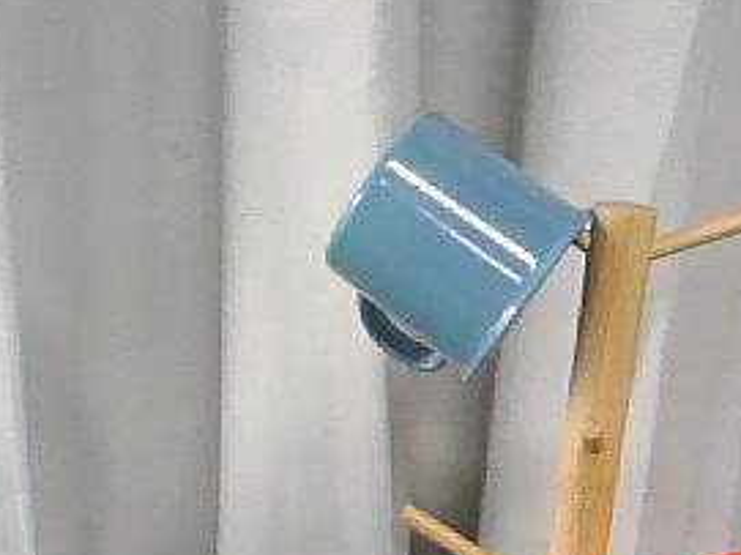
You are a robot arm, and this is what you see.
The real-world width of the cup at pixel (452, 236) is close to 6.7 centimetres.
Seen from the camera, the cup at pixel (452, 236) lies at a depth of 44.1 centimetres.
